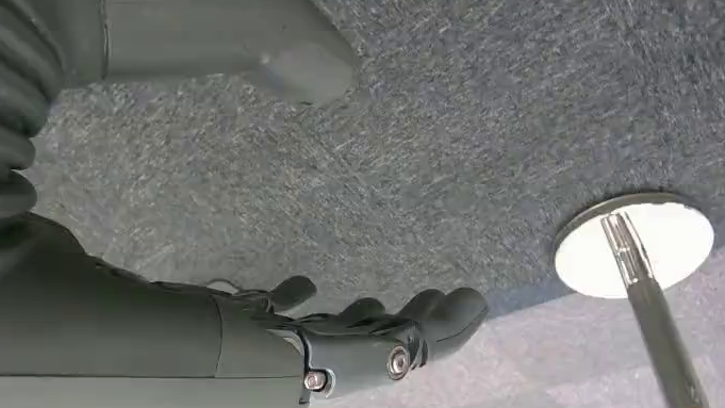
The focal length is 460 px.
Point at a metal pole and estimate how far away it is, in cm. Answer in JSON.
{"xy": [655, 304], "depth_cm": 87.1}
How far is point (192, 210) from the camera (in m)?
1.053
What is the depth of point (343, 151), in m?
0.905
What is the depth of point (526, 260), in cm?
109.1
